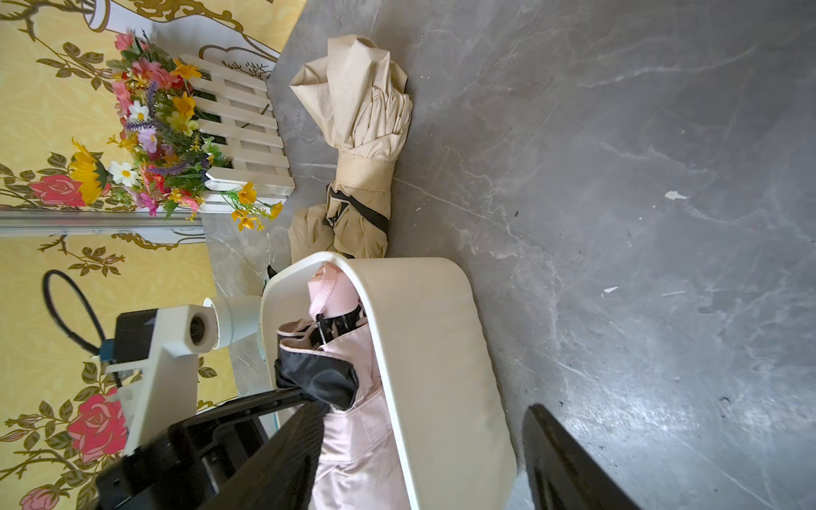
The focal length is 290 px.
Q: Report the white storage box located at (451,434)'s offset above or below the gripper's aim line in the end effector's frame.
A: down by 9.7 cm
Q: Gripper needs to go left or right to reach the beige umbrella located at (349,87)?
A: left
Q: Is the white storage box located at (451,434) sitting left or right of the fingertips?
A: right
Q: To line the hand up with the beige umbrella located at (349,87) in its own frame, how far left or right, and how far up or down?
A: left by 6.0 cm / up by 9.9 cm
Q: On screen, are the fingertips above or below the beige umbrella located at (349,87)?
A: below
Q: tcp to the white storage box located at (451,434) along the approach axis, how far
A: 5.9 cm
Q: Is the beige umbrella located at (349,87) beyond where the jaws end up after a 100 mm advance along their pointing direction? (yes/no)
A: yes
